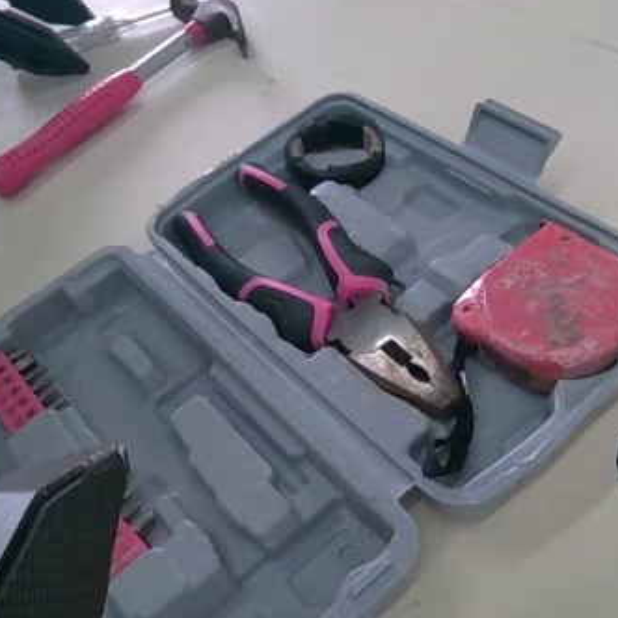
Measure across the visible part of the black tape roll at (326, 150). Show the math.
Actual span ≈ 4.5 cm
Endpoints: (285, 152), (384, 148)
Apparent span = √((384 - 285)² + (152 - 148)²) = 99 px
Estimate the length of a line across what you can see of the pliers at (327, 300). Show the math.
Actual span ≈ 4.6 cm
Endpoints: (290, 342), (369, 255)
Apparent span = √((369 - 290)² + (342 - 255)²) = 118 px
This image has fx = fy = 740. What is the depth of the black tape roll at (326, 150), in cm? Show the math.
Distance = focal length · actual span / apparent span = 740 · 4.5 / 99 = 33.6 cm
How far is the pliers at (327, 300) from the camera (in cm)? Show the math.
Distance = focal length · actual span / apparent span = 740 · 4.6 / 118 = 28.8 cm
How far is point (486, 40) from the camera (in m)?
0.391
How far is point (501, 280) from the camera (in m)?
0.264
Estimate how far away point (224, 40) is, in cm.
44.7
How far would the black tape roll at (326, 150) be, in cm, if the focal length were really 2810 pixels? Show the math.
Distance = focal length · actual span / apparent span = 2810 · 4.5 / 99 = 127.7 cm
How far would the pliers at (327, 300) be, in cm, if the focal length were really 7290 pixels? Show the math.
Distance = focal length · actual span / apparent span = 7290 · 4.6 / 118 = 284.2 cm
